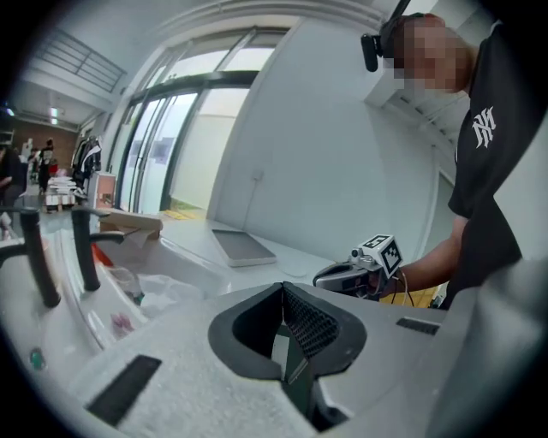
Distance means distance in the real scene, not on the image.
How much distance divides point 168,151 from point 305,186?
1.954 metres

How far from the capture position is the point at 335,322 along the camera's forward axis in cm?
5.3

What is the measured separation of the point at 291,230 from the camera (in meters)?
1.103

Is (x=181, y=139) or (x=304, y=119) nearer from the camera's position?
(x=304, y=119)

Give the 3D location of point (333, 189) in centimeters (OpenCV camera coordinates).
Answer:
(49.1, -25.0, 103.6)

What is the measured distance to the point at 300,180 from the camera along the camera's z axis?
3.458 feet

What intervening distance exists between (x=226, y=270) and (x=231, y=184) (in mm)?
869

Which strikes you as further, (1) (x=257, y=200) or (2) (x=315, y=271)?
(1) (x=257, y=200)

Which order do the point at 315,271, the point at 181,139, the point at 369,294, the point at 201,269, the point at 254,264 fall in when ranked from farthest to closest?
the point at 181,139 > the point at 315,271 > the point at 254,264 > the point at 201,269 > the point at 369,294

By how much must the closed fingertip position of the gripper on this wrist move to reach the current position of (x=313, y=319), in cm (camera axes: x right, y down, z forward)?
(1.5, 0.9, -4.4)

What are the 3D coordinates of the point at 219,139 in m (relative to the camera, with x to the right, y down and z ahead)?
(-0.696, -0.979, 1.382)

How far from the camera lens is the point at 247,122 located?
103.3 centimetres

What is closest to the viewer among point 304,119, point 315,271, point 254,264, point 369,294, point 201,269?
point 369,294

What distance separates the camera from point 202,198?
148.6 cm

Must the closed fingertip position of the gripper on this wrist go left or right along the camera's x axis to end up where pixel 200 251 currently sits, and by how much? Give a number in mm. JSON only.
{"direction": "left", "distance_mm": 353}

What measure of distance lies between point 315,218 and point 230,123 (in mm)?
1505

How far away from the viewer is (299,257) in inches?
33.12

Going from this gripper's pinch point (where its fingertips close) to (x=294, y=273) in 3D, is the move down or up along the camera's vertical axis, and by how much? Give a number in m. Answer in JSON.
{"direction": "down", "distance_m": 0.214}

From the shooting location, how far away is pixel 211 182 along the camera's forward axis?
144.4 centimetres

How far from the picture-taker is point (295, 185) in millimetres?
1061

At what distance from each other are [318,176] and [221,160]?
2.854 ft

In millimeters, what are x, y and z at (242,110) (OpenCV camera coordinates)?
(-315, -1028, 997)

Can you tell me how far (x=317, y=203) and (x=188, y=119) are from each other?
1.987 meters

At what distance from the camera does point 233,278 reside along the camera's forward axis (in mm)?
400

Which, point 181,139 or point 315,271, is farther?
point 181,139

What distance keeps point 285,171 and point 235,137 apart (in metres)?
0.571

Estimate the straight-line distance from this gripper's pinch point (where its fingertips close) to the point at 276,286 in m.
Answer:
0.014
